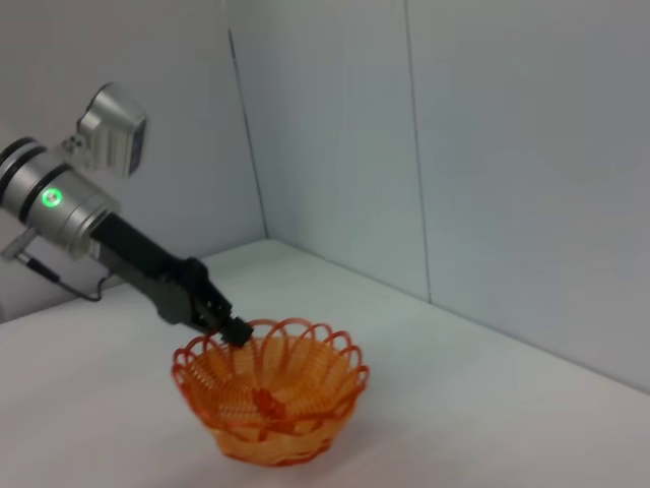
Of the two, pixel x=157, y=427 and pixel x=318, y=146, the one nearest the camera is pixel x=157, y=427.
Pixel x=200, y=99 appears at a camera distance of 97.8 cm.
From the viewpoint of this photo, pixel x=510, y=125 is 55.3 cm away.
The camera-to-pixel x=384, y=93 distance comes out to 69.7 cm.
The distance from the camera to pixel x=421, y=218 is 70.2 cm.
